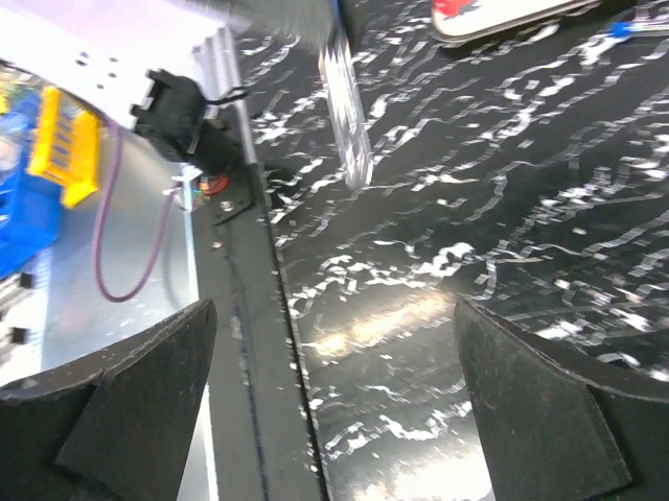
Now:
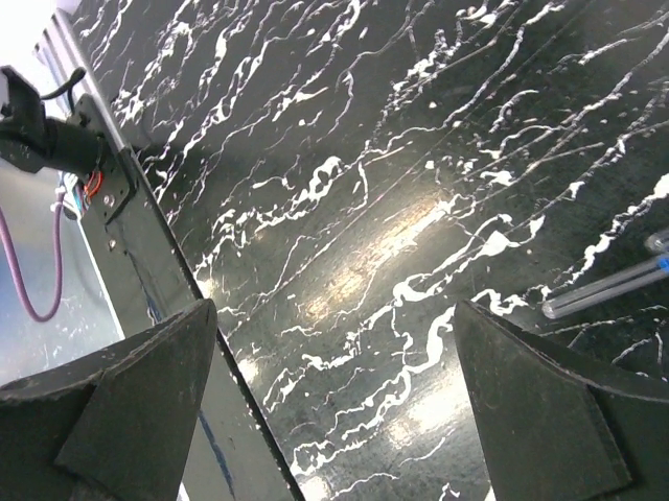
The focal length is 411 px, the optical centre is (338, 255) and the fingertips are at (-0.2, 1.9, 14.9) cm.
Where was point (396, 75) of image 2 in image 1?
[548, 192]
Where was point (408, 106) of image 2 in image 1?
[557, 225]
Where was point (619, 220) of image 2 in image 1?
out of view
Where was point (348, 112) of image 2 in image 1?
[493, 209]
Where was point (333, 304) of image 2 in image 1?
[429, 379]
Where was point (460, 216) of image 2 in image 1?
[585, 343]
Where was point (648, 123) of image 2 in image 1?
out of view
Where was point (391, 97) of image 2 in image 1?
[536, 209]
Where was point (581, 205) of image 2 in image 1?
out of view
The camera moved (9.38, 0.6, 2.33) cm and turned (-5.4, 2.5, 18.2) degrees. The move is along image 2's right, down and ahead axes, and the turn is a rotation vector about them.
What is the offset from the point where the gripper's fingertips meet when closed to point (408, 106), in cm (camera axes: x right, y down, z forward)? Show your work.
In image 1: (557, 225)
Lens distortion: small
With the camera's turn undone = (557, 225) rotated by (5.4, -2.5, -18.2) degrees = (512, 123)
Disparity in x = 512 - 408 = 104 px
Pixels from centre = 512 - 338 = 174 px
Depth = (focal length * move right - pixels from centre * move ahead) / disparity = (411 * 9.38 - 174 * 2.33) / 104 = (3855.18 - 405.42) / 104 = 3449.76 / 104 = 33.2 cm
Right of the camera = (x - centre x) * depth / focal length = (408 - 338) * 33.2 / 411 = 5.7 cm
Down from the camera = (y - centre y) * depth / focal length = (106 - 255) * 33.2 / 411 = -12.0 cm
Offset = (right, down, depth) - fingertips = (5.7, -12.0, 33.2) - (-0.2, 1.9, 14.9) = (5.9, -13.9, 18.3) cm
Between the fingers? no
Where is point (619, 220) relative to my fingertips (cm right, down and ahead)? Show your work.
In image 1: out of view, so can't triangulate
Depth by eye ≈ 25.5 cm
Right of the camera ≈ 17.7 cm
Down from the camera ≈ -2.2 cm
Offset = (right, down, depth) - fingertips = (17.7, -2.2, 25.5) - (-0.2, 1.9, 14.9) = (17.9, -4.1, 10.6) cm
Between the fingers? no
